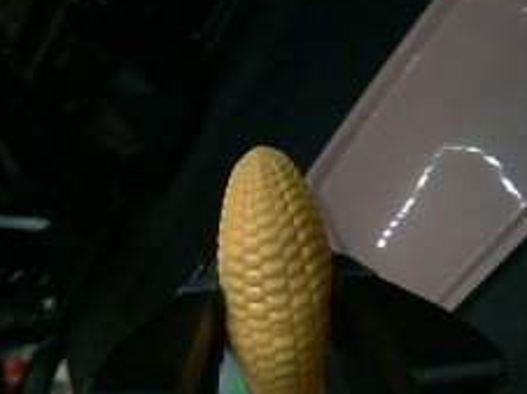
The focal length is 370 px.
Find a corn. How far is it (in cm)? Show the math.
Position in the image: (273, 257)
Edges: (225, 296), (329, 296)
Apparent span = 329 - 225 = 104 px
True span ≈ 3.3 cm
Distance = focal length × true span / apparent span = 370 × 3.3 / 104 = 11.7 cm
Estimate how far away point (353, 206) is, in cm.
32.3
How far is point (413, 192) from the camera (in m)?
0.29
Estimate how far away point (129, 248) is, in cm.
54.5
